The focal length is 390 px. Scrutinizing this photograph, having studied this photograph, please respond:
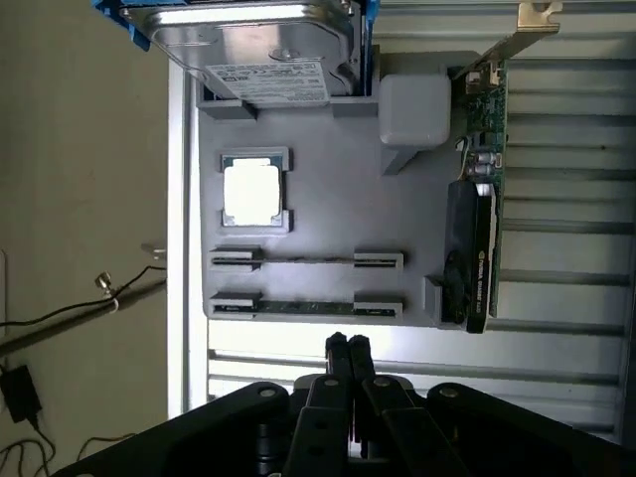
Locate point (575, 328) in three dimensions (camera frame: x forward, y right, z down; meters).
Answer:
(0.297, 0.198, 0.066)

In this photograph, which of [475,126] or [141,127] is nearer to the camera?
[475,126]

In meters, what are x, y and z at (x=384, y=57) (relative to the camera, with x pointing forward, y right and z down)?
(0.292, 0.050, -0.140)

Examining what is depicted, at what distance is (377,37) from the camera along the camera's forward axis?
297mm

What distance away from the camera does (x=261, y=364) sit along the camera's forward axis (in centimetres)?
32.4

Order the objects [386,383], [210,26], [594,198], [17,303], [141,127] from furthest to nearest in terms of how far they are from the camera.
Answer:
[17,303]
[141,127]
[594,198]
[210,26]
[386,383]

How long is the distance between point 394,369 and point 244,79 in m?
0.238

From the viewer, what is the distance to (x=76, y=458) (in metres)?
1.299

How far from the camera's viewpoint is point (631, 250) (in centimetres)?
28.7

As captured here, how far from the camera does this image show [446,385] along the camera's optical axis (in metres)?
0.109

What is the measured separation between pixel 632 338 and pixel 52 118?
1534 millimetres

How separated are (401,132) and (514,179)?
0.578 ft

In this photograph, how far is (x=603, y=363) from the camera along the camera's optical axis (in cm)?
29.6

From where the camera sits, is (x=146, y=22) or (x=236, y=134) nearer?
(x=146, y=22)

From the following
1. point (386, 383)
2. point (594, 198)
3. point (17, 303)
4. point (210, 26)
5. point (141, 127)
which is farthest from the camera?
point (17, 303)

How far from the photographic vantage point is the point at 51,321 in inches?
16.09

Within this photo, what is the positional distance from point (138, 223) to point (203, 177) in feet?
3.397

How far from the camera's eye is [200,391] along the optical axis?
1.087 feet

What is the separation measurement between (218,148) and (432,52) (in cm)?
17.9

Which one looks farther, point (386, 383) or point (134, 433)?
point (134, 433)

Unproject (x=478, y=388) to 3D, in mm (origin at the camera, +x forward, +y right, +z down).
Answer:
(308, 128, 115)

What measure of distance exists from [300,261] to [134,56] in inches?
47.92

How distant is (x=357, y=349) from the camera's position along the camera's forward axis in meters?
0.146
